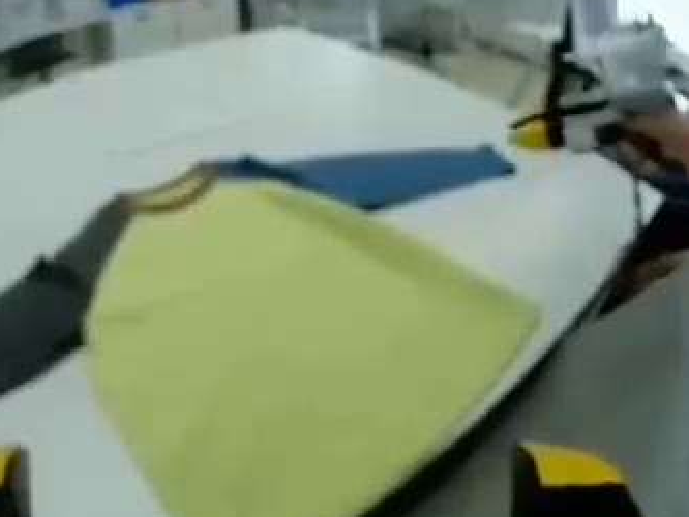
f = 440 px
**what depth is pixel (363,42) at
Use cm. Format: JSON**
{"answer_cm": 243.8}

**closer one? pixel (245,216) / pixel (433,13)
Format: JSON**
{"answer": "pixel (245,216)"}

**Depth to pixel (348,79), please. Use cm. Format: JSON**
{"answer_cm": 90.1}

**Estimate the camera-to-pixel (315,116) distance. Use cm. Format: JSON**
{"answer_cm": 72.8}

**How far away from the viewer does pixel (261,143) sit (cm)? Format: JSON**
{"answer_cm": 63.7}

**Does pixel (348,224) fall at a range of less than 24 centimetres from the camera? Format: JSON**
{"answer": false}

